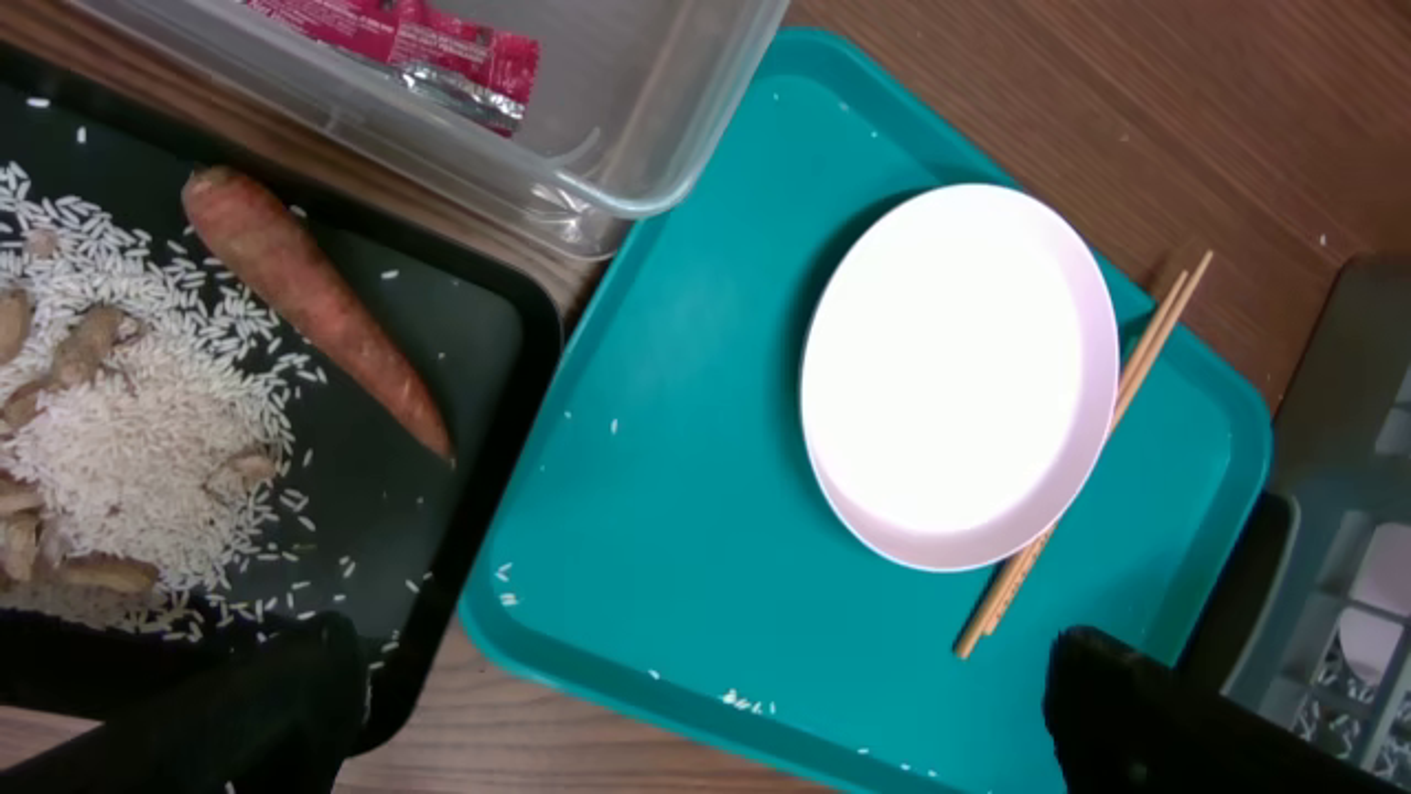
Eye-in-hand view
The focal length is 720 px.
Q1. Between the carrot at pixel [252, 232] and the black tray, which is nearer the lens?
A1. carrot

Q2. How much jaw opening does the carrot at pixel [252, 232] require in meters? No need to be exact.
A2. 0.02

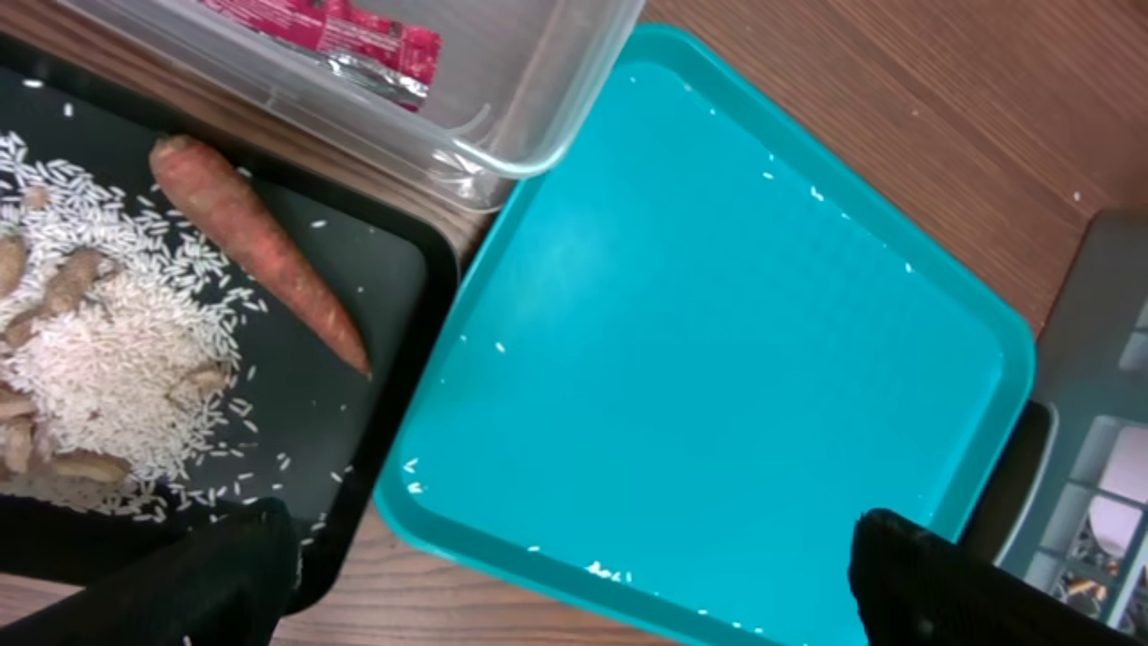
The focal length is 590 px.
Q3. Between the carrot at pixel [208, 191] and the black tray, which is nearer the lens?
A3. carrot

